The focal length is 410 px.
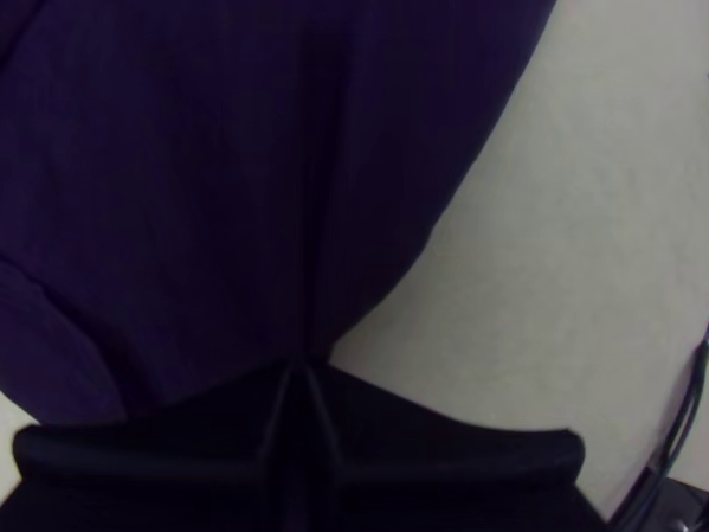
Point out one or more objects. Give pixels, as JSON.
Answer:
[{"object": "shirt", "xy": [205, 172]}]

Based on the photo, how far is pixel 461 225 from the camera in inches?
6.27

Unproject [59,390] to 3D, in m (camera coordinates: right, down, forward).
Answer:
(-0.126, 0.055, 0.137)

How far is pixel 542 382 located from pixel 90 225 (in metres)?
0.206

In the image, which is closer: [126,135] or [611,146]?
[126,135]

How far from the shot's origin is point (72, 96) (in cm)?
13.3

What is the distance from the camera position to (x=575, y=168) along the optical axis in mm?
165

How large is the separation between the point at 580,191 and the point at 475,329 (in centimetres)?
8.1

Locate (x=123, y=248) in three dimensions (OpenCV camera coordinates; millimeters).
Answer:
(-88, -7, 139)

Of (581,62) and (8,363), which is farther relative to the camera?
(581,62)

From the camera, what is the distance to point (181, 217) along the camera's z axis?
140mm

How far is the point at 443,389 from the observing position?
6.39 inches

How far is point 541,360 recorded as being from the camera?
6.59 inches

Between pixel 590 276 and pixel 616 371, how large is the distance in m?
0.055

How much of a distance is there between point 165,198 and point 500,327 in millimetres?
144

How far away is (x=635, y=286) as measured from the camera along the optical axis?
172 millimetres

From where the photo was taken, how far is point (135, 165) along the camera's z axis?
0.456 feet
